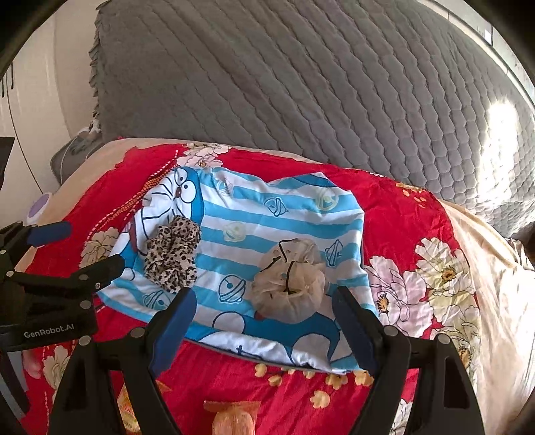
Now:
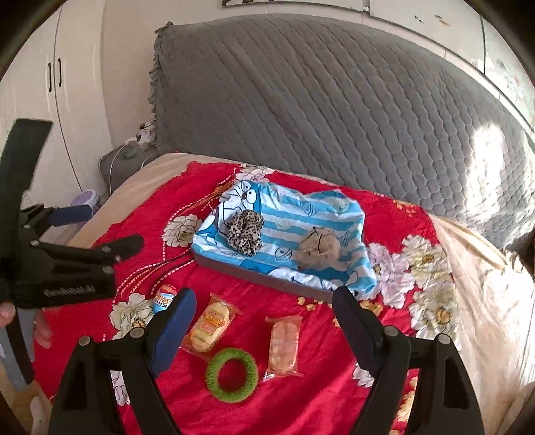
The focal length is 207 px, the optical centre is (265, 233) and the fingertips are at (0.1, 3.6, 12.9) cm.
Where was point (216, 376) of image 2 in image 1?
out of view
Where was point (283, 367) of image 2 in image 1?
out of view
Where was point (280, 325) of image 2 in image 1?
[225, 419]
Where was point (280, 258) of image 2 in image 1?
[227, 297]
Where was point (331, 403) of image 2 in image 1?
out of view
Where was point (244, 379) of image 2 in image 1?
out of view
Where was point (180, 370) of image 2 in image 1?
out of view
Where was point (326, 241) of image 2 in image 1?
[301, 272]
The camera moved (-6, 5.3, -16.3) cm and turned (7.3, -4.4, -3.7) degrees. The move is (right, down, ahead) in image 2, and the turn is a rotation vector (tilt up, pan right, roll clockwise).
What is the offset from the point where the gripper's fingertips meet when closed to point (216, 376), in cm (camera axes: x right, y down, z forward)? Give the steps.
Same point in image 1: out of view, so can't triangulate
Estimated depth ≈ 22.8 cm
Right of the camera ≈ -6.6 cm
Down from the camera ≈ 19.5 cm
Offset = (right, down, depth) - fingertips = (-6.6, 19.5, 22.8) - (0.1, 3.6, 12.9) = (-6.7, 15.9, 9.9) cm
If I closed now, would that point be between the fingertips? no
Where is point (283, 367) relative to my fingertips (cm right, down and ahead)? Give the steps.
Same point in image 1: out of view, so can't triangulate
Estimated depth ≈ 22.9 cm
Right of the camera ≈ 2.3 cm
Down from the camera ≈ 17.5 cm
Offset = (right, down, depth) - fingertips = (2.3, 17.5, 22.9) - (0.1, 3.6, 12.9) = (2.2, 13.9, 10.0) cm
If I closed now, would that point be between the fingertips? no
